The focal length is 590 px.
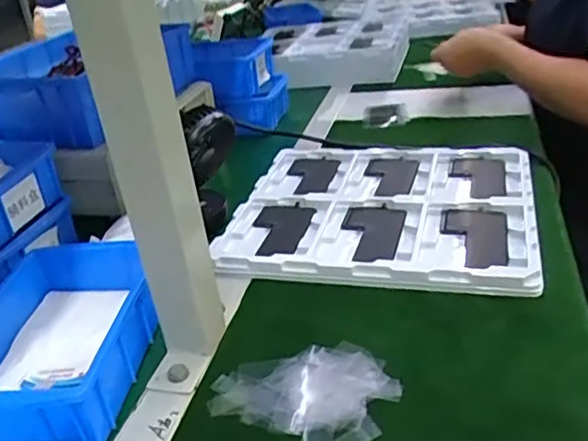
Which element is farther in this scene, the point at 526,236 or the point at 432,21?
the point at 432,21

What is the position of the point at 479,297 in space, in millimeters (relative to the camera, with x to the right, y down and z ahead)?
(162, 67, 521)

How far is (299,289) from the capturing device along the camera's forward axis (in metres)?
0.566

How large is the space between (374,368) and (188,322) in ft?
0.489

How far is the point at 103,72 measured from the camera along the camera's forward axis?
0.385 meters

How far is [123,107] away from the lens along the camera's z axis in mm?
394

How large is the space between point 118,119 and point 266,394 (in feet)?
0.746

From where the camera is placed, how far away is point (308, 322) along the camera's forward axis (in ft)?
1.725

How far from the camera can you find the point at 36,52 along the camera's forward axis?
2.603ft

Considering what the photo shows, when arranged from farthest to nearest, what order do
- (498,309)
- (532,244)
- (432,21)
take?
1. (432,21)
2. (532,244)
3. (498,309)

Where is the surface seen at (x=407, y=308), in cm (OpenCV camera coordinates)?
(9.9, 7.7, 51.8)

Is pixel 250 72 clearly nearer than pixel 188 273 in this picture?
No

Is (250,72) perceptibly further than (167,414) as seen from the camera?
Yes

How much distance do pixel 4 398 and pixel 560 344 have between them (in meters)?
0.397

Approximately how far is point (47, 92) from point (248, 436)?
45.2 cm

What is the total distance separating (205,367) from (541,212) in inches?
14.86

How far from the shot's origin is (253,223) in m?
0.664

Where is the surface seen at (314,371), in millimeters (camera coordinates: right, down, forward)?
(16, 118, 464)

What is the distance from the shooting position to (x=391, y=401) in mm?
428

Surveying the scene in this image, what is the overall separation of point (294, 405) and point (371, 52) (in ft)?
2.511

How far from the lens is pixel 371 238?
0.620 m

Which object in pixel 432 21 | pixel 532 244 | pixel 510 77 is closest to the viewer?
pixel 532 244

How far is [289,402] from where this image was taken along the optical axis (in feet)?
1.438
